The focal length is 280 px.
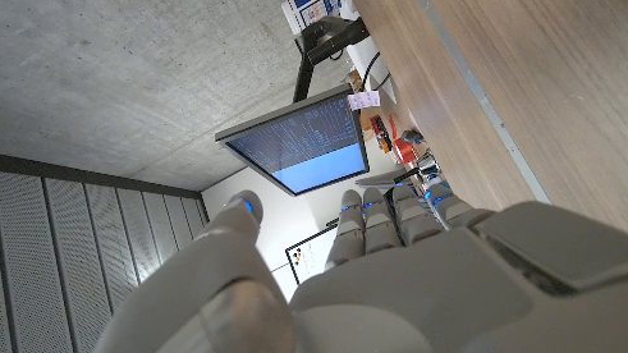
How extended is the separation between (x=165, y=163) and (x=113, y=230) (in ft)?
1.66

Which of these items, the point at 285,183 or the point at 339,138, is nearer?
the point at 339,138

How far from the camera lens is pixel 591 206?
0.676 feet

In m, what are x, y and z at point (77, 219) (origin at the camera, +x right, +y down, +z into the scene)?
(-1.237, 0.207, 1.525)

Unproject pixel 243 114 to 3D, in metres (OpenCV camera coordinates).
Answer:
(-0.451, -0.368, 1.854)

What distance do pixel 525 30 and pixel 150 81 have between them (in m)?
1.46

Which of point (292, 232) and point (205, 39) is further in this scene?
point (292, 232)

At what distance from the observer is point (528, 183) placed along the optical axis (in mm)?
273

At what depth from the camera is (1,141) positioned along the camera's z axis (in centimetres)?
127.7

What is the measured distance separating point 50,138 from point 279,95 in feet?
3.81

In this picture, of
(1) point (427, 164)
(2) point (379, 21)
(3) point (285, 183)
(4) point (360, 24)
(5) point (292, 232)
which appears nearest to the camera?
(2) point (379, 21)

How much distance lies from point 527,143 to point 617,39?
0.390 feet

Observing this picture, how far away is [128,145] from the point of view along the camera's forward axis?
166.0cm

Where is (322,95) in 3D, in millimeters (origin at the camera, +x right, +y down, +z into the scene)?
(23, -181, 689)

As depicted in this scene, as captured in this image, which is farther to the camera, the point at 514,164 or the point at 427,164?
the point at 427,164

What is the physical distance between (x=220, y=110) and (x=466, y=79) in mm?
1607

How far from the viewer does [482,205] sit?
0.41m

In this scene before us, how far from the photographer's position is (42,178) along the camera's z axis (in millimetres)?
1460

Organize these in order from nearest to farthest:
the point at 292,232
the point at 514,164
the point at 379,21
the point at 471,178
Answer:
the point at 514,164 → the point at 471,178 → the point at 379,21 → the point at 292,232

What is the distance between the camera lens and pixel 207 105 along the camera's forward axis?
162.8cm

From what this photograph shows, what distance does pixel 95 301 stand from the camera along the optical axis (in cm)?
143.3

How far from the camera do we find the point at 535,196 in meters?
0.27

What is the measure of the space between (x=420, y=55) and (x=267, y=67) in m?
1.27
